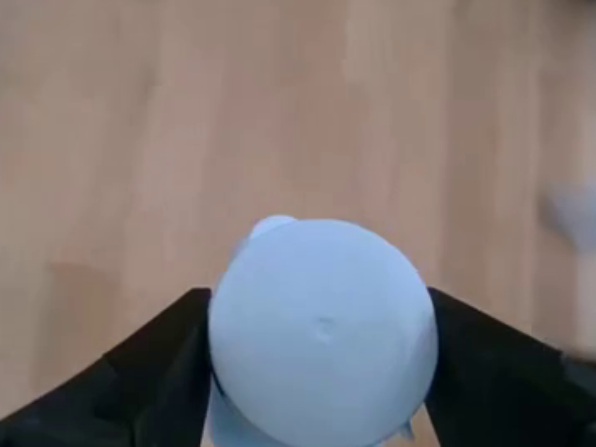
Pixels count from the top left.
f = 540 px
- I want to know the distance between the gripper fingertips and the white-capped medicine bottle near (323, 333). Round it. Answer in a sentence.
- The Euclidean distance from the gripper fingertips to the white-capped medicine bottle near (323, 333) is 2 cm.
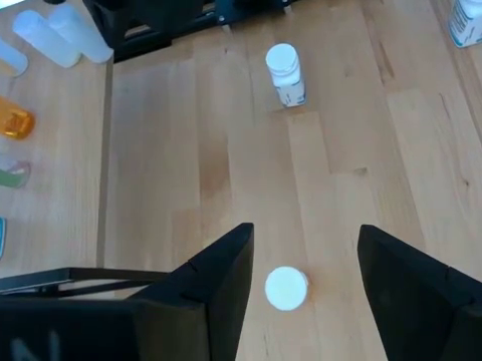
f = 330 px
- I want to know the distance between the gripper fingertips and the white-capped bottle near (287, 287). Round it. Answer in a sentence.
- The Euclidean distance from the gripper fingertips to the white-capped bottle near (287, 287) is 25 cm.
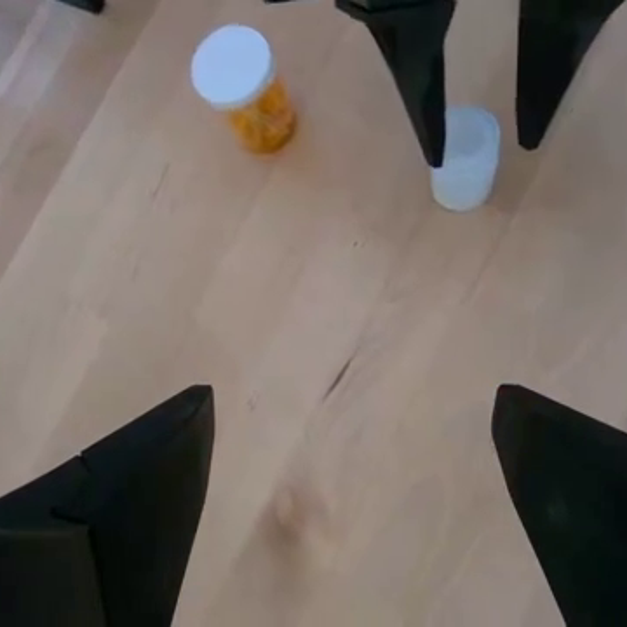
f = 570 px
- I want to know the distance between the gripper fingertips and the white cap near (244, 87). Round it. Answer in a sentence.
- The Euclidean distance from the gripper fingertips to the white cap near (244, 87) is 23 cm.
